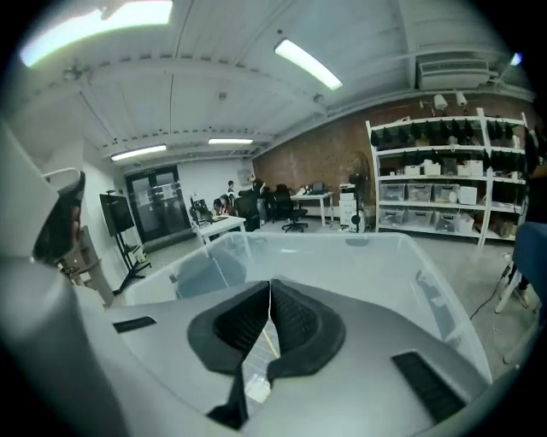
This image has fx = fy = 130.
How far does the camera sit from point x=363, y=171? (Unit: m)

2.40 metres

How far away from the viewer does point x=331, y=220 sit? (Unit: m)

3.25 metres

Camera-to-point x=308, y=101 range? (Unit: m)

2.01 metres

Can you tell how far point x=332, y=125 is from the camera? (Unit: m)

2.59 metres

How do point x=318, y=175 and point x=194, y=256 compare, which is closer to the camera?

point x=194, y=256

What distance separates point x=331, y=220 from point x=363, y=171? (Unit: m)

1.46 metres

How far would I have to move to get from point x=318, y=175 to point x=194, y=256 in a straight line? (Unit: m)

3.56 metres

